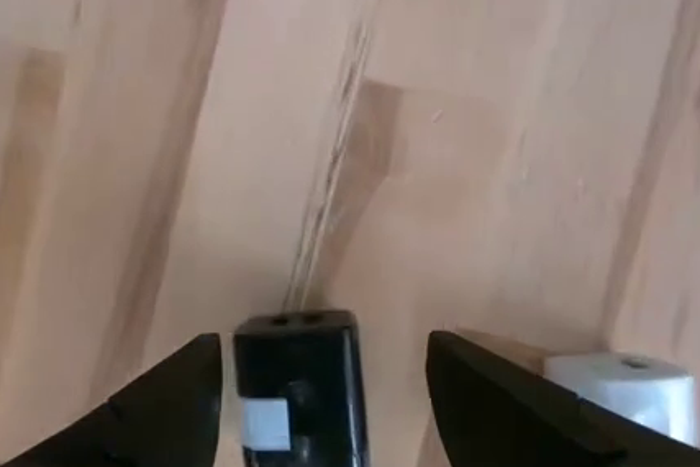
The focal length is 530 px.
<question>Suppose the white block at (625, 394) was accidentally set down in the small black block at (300, 400)'s spot. To return it, should it go left or right in this view?
A: right B: left</question>
<answer>A</answer>
<question>Which appears later when sweeping across the photo from left to right, the small black block at (300, 400) or the white block at (625, 394)?
A: the white block B: the small black block</question>
<answer>A</answer>
